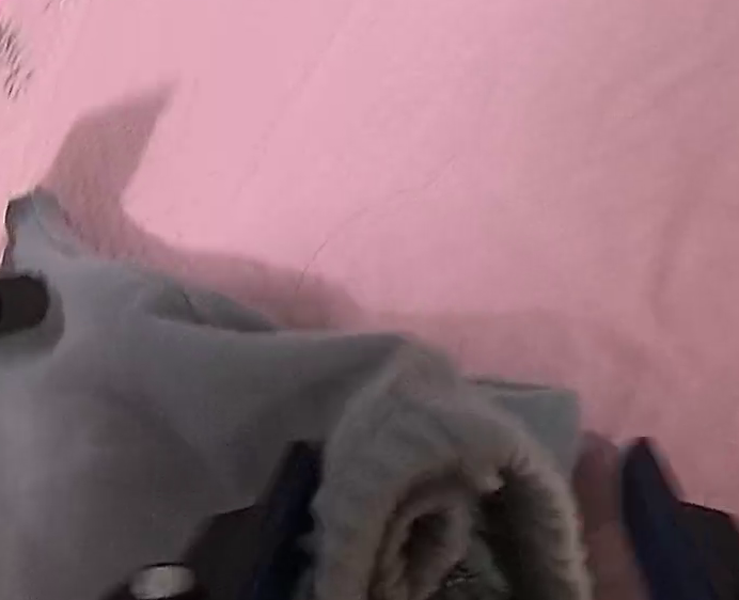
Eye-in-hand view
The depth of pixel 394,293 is 0.18 meters.
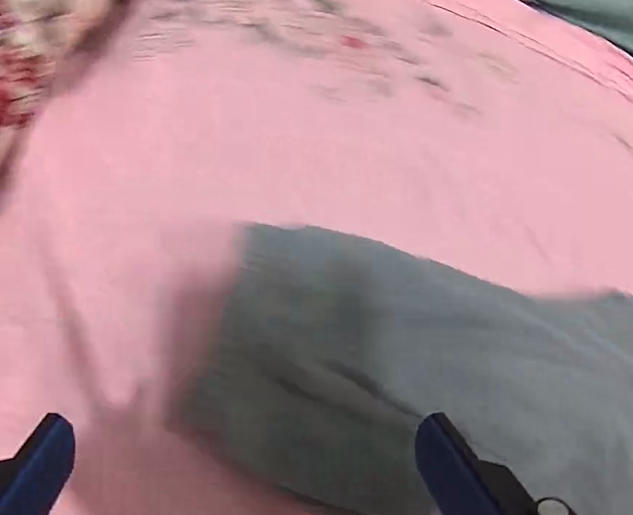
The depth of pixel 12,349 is 0.18 meters.
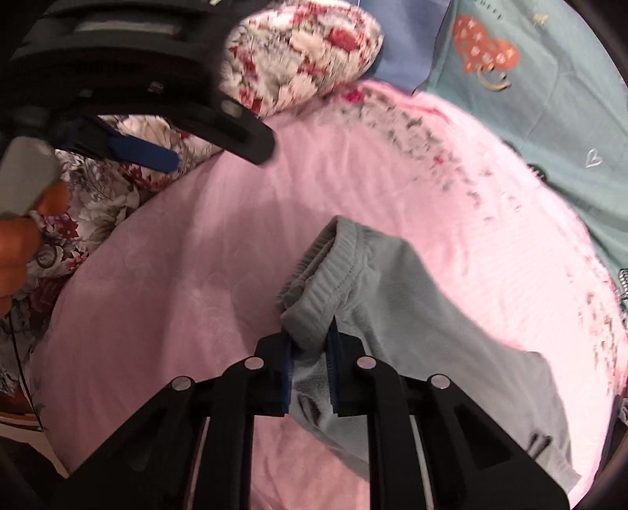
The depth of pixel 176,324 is 0.15 meters.
